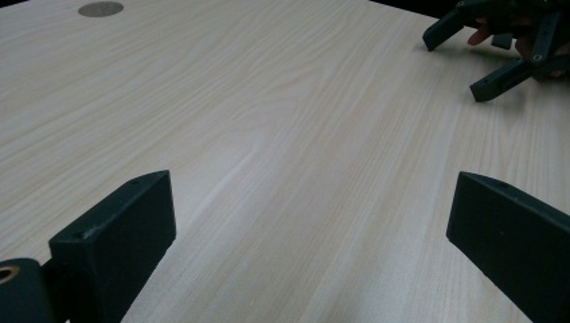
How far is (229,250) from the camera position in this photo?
156 mm

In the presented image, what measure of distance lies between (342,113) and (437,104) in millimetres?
92

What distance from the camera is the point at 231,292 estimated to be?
0.142 metres

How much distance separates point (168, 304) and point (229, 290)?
0.029 metres

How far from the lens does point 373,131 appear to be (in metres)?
0.228

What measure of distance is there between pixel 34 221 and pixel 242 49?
22.8 cm

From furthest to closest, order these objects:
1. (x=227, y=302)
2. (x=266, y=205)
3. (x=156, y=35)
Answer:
(x=156, y=35) → (x=266, y=205) → (x=227, y=302)

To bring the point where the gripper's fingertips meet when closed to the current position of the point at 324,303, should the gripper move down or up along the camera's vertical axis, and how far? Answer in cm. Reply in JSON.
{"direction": "down", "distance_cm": 6.1}

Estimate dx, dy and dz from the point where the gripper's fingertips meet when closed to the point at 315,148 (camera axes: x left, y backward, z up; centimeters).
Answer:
(-1.2, -9.8, 1.7)

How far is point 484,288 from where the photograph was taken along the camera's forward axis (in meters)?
0.150

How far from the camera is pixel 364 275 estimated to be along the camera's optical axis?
152 millimetres

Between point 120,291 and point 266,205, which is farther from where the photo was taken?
point 266,205

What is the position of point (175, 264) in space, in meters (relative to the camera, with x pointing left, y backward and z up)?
(0.056, -0.150, -0.053)

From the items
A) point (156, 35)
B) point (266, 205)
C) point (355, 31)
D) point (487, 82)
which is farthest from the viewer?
point (355, 31)

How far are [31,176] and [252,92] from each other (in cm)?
16.4

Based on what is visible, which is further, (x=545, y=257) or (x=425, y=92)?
(x=425, y=92)

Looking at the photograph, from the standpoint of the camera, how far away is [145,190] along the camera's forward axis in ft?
0.245

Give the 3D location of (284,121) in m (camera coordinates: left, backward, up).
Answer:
(0.001, -0.229, 0.031)

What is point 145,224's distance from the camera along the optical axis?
0.074 m

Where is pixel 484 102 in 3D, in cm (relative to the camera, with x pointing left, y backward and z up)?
(-18.2, -26.4, 5.4)

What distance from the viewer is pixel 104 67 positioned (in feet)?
0.875

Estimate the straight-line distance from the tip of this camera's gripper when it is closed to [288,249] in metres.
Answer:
0.061

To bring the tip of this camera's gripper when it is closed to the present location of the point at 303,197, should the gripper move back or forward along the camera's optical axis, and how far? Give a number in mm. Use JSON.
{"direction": "forward", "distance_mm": 69}

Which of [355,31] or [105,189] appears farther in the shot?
[355,31]

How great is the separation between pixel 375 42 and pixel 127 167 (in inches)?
11.31

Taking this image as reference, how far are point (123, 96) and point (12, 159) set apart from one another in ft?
0.280

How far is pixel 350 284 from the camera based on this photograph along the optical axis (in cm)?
14.8
